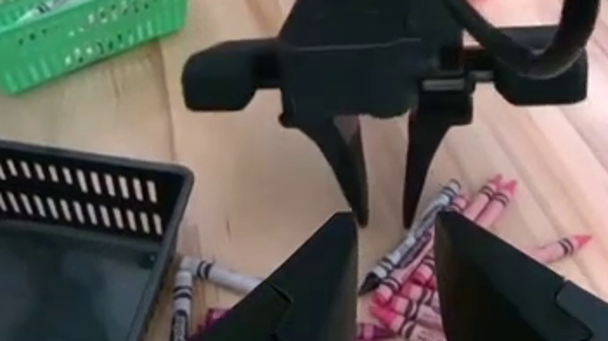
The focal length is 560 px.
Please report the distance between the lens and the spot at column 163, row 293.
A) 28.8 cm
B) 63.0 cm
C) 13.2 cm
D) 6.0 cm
A) 28.8 cm
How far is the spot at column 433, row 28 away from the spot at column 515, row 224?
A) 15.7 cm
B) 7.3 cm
A) 15.7 cm
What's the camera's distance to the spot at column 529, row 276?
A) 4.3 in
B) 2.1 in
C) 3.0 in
C) 3.0 in
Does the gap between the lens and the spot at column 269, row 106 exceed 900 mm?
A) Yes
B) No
B) No
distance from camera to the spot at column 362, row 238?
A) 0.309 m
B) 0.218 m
A) 0.309 m
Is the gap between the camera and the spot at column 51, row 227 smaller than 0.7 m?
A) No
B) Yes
B) Yes
